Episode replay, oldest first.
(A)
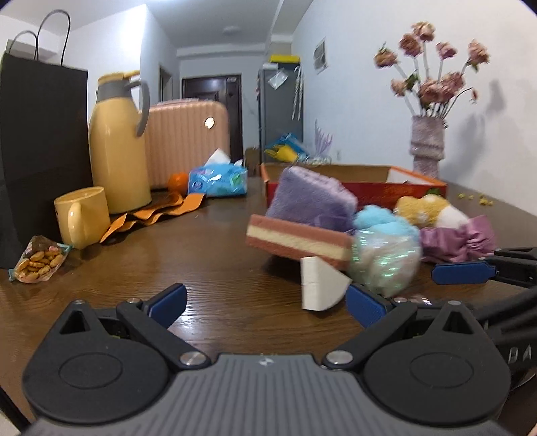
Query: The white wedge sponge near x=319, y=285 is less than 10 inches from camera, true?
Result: yes
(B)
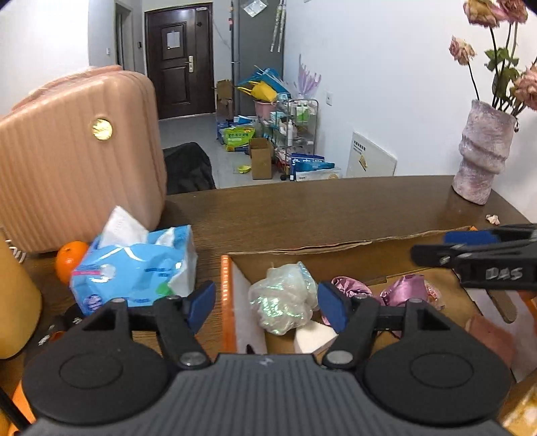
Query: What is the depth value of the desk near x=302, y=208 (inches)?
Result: 16.4 inches
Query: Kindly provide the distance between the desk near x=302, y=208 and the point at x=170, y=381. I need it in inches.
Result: 15.0 inches
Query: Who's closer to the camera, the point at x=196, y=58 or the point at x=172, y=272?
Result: the point at x=172, y=272
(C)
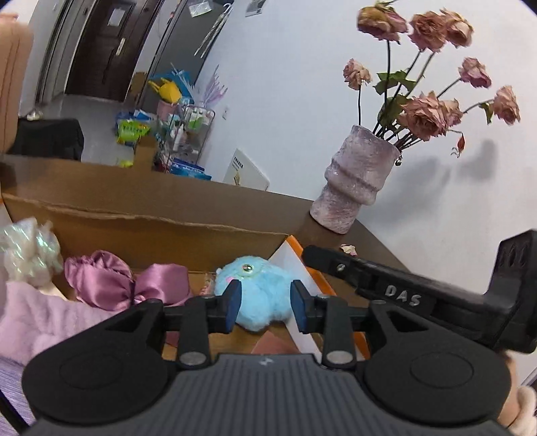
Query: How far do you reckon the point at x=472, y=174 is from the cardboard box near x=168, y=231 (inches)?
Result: 26.7 inches
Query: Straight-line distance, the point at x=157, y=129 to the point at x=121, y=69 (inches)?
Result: 90.8 inches
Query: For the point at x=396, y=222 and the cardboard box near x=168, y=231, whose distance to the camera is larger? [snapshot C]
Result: the point at x=396, y=222
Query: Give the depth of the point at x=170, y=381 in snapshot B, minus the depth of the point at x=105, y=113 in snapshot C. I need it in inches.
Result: -105.7 inches
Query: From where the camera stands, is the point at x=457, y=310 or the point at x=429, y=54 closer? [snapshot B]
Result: the point at x=457, y=310
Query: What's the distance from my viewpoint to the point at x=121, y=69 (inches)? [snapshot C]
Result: 120.5 inches
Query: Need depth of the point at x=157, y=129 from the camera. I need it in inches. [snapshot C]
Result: 86.2 inches
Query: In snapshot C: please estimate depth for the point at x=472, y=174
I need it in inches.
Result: 18.7 inches
